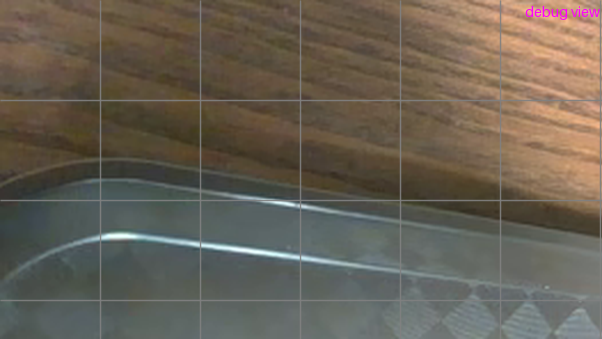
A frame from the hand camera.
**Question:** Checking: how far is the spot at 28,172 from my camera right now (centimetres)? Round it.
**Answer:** 18

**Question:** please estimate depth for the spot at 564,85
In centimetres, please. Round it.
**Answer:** 22

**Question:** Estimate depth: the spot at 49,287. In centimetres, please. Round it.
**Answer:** 18

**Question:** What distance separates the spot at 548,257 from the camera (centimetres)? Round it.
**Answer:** 20

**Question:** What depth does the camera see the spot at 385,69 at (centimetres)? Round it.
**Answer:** 21

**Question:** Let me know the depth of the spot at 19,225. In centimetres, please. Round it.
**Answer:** 17

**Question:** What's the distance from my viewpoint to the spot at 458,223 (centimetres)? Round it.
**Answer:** 20

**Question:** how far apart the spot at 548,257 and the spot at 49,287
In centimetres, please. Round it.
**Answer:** 13

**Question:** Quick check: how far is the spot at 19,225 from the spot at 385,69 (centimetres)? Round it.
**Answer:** 10

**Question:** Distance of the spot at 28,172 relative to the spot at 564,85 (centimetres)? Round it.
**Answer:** 15

